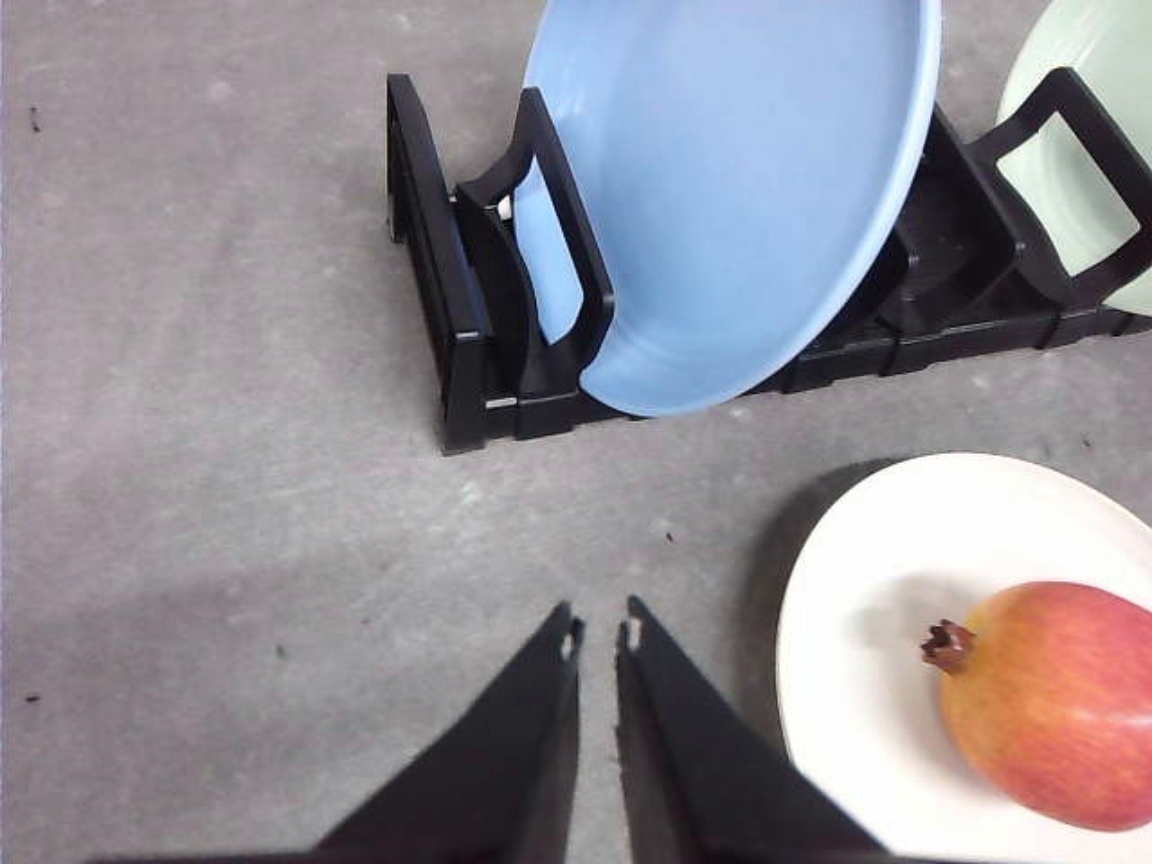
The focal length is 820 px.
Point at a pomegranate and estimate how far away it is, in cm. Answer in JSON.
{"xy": [1046, 683], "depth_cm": 25.7}
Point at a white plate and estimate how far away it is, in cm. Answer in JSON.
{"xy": [938, 531], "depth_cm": 34.0}
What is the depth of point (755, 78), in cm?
27.9
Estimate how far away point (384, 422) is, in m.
0.325
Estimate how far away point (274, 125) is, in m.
0.386
